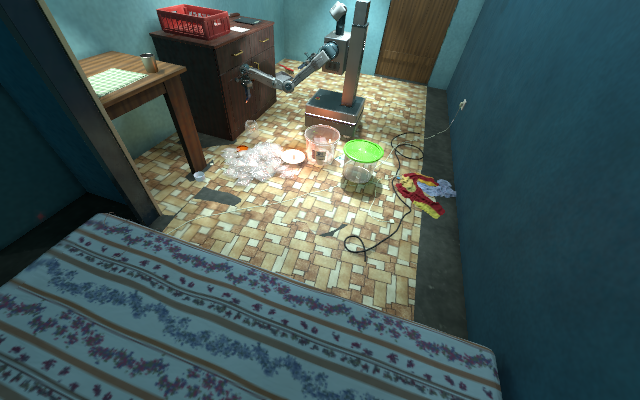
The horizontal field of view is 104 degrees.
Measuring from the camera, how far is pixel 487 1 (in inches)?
110.06

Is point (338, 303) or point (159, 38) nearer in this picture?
point (338, 303)

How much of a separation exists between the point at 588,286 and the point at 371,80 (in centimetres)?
356.2

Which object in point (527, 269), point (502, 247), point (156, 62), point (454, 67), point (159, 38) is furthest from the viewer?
point (454, 67)

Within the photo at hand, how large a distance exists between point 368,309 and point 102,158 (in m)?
1.420

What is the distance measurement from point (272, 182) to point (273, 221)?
0.397 m

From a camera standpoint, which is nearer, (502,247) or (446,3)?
(502,247)

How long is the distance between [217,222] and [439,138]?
7.633 feet

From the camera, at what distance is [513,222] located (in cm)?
118.2

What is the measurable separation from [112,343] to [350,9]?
410.3 cm

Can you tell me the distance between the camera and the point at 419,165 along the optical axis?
7.518 ft

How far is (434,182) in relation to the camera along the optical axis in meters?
2.128

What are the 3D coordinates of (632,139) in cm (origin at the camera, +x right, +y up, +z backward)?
(91.4, 17.7, -73.5)

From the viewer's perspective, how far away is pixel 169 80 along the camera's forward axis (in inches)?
58.74

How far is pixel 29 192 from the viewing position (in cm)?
145.6

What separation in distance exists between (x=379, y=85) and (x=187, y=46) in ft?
8.401

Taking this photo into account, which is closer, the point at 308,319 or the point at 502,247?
the point at 308,319

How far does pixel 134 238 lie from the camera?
1.191 metres

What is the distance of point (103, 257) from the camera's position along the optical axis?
3.653 ft

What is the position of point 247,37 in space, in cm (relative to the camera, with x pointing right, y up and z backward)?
(-60.4, 135.3, -209.5)

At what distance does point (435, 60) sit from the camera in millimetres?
3513

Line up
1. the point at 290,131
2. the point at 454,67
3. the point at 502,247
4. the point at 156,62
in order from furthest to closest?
the point at 454,67, the point at 290,131, the point at 156,62, the point at 502,247

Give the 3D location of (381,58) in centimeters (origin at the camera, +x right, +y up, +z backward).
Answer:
(90.6, 208.4, -370.4)
